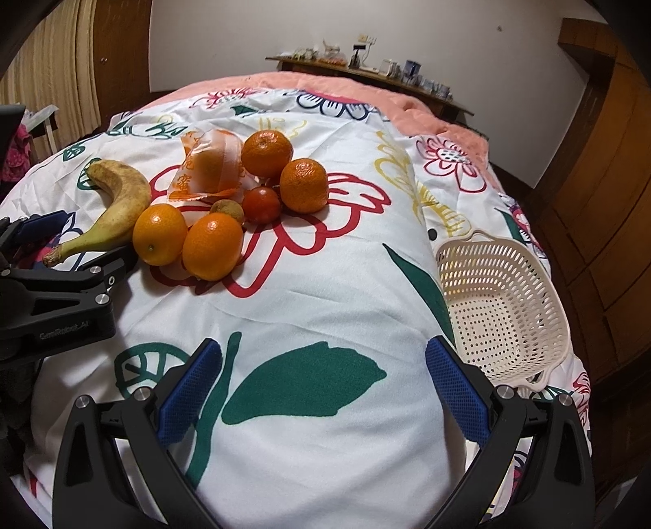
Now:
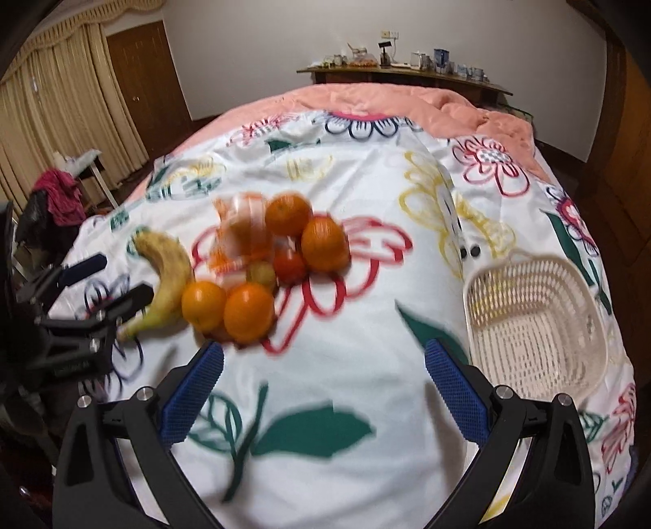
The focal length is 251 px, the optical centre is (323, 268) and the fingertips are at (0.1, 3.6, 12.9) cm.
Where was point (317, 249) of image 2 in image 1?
[301, 183]
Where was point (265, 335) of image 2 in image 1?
[229, 276]
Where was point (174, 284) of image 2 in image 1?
[132, 203]
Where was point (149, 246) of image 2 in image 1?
[107, 170]
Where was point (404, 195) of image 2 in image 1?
[379, 161]
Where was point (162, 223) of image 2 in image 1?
[120, 158]
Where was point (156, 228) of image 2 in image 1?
[114, 160]
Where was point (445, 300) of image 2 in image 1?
[425, 254]
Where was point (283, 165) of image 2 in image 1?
[255, 121]
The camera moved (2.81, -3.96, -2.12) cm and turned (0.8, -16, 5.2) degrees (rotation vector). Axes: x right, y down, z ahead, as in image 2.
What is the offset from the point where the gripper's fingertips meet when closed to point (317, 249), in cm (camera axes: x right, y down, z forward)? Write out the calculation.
In image 1: (301, 183)
Lens distortion: small
With the camera's turn undone = (301, 183) rotated by (-0.8, 16, -5.2) degrees = (364, 185)
Disparity in y = 185 - 249 = -64 px
Pixels from centre = 185 - 268 = -83 px
Depth = (focal length * move down - pixels from centre * move ahead) / disparity = (251 * (-3.96) - (-83) * (-2.12)) / (-64) = (-993.96 - 175.96) / (-64) = -1169.92 / (-64) = 18.3 cm
Right of the camera = (x - centre x) * depth / focal length = (317 - 323) * 18.3 / 251 = -0.4 cm
Down from the camera = (y - centre y) * depth / focal length = (249 - 268) * 18.3 / 251 = -1.4 cm
Offset = (right, down, depth) - fingertips = (-0.4, -1.4, 18.3) - (0.1, 3.6, 12.9) = (-0.5, -5.0, 5.4) cm
Between the fingers? no
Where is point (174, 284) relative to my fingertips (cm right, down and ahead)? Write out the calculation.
In image 1: (132, 203)
Lens distortion: too large to triangulate
Estimated depth ≈ 17.7 cm
Right of the camera ≈ -12.0 cm
Down from the camera ≈ 1.3 cm
Offset = (right, down, depth) - fingertips = (-12.0, 1.3, 17.7) - (0.1, 3.6, 12.9) = (-12.1, -2.3, 4.8) cm
Between the fingers? no
